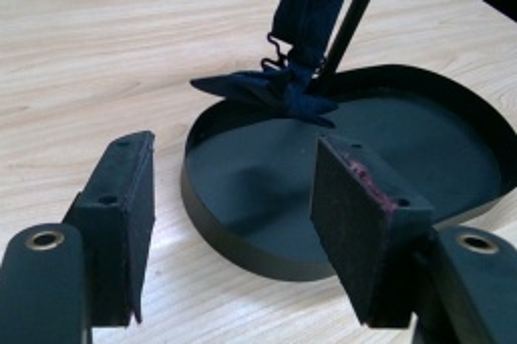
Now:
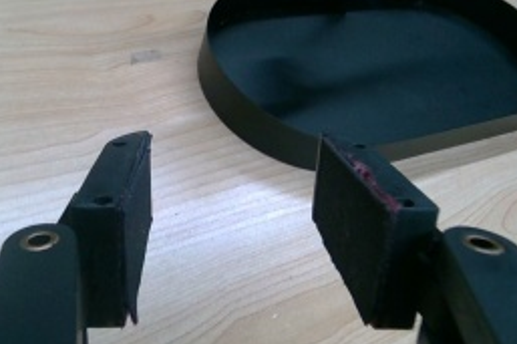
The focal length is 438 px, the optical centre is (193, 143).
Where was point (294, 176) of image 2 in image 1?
[274, 288]
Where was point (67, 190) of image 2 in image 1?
hidden
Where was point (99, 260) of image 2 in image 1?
on the gripper
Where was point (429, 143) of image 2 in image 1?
hidden
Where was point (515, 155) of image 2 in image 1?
hidden
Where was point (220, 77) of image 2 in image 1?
[199, 203]
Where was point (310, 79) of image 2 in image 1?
[285, 185]
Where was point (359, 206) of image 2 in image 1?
on the gripper
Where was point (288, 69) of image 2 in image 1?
[264, 177]
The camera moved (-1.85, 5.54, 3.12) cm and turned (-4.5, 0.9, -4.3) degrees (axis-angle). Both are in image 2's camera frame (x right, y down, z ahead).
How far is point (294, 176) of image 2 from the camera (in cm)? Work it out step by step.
Match in image 1: (274, 288)
Lens distortion: small
With the camera's turn undone = (274, 288) rotated by (4.5, -0.9, 4.3) degrees = (256, 256)
Parallax in y = 256 - 176 = 80 px
Pixels from centre = 256 - 143 = 113 px
Depth = (focal length × move down - pixels from centre × move ahead) / parallax = (438 × 5.54 - 113 × 3.12) / 80 = (2426.52 - 352.56) / 80 = 2073.96 / 80 = 25.9 cm
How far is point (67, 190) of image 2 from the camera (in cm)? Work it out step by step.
Match in image 1: hidden, so can't triangulate
Estimated depth ≈ 22.3 cm
